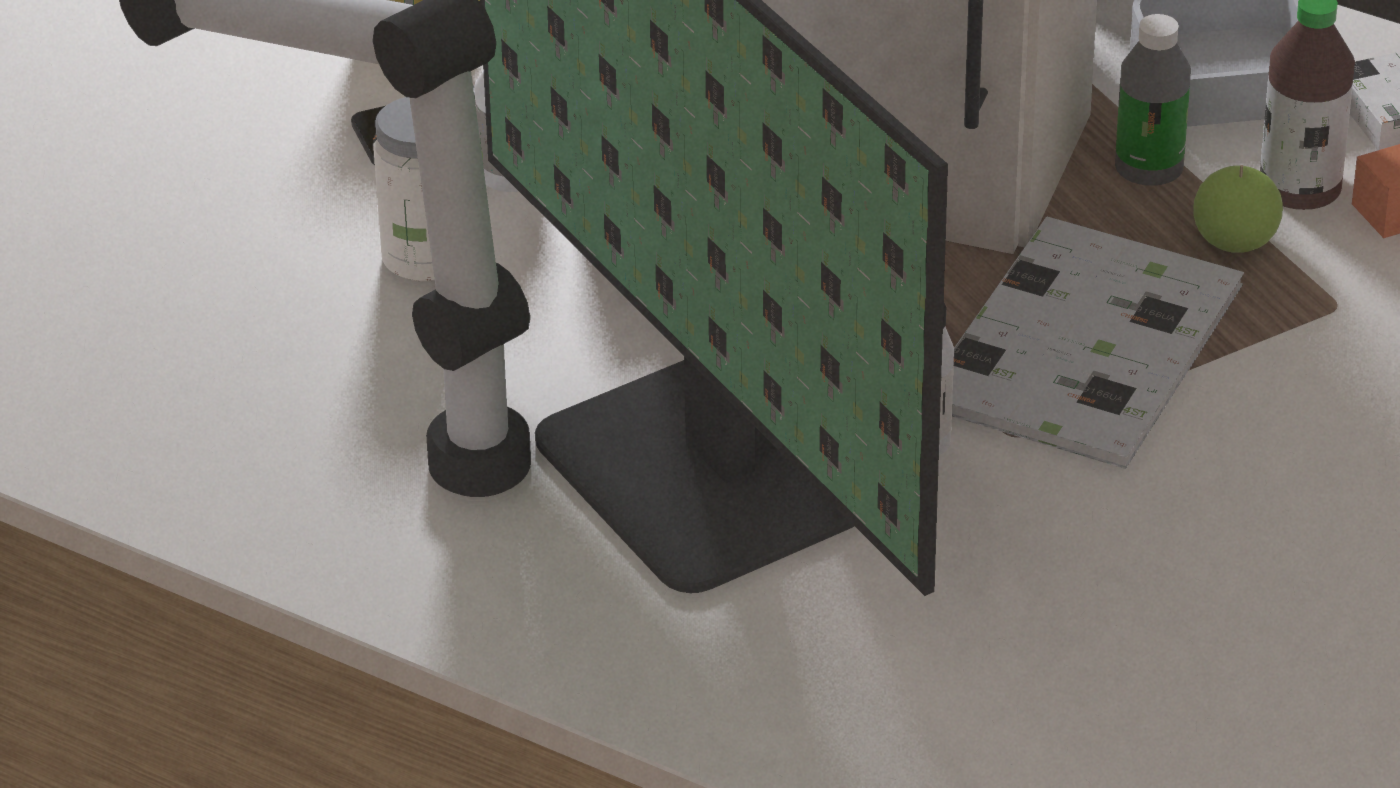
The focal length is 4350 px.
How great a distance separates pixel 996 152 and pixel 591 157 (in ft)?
1.159

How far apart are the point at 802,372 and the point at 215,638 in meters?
1.206

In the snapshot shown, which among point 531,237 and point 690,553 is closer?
point 690,553

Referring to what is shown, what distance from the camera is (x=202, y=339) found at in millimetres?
3294

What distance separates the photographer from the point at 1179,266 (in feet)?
10.921

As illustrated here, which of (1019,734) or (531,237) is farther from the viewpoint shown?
(531,237)

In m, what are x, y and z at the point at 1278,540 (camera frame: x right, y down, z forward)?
(0.413, 0.105, 3.106)

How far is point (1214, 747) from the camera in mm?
2946

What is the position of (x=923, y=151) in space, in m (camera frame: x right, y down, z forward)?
(0.138, -0.150, 2.691)

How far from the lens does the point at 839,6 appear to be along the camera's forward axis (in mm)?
3265

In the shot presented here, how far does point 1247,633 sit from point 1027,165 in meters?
0.464

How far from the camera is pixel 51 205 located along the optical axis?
3.425 meters

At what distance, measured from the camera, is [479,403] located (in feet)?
10.206

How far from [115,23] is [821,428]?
93.4 cm

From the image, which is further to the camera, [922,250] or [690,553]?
[690,553]

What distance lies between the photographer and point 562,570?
121.66 inches

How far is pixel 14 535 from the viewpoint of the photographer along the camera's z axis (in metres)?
4.123
